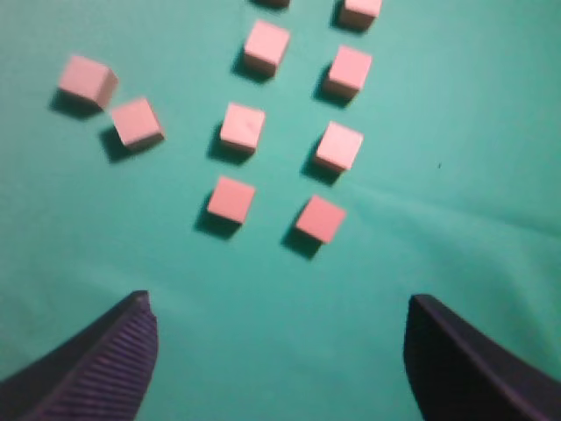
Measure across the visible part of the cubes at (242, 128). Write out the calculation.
Actual size ≈ 3.1 cm
Edges: (222, 122), (260, 134)
Size in the image = √((260 - 222)² + (134 - 122)²) = 40 px
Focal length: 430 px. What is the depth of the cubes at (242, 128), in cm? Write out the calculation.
Distance = focal length · actual size / size in the image = 430 · 3.1 / 40 = 33.3 cm
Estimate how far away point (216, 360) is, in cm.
34.9
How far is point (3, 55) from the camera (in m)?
0.366
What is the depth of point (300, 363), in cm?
35.3
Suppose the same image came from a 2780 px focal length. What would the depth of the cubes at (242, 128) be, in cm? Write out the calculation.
Distance = focal length · actual size / size in the image = 2780 · 3.1 / 40 = 215.4 cm
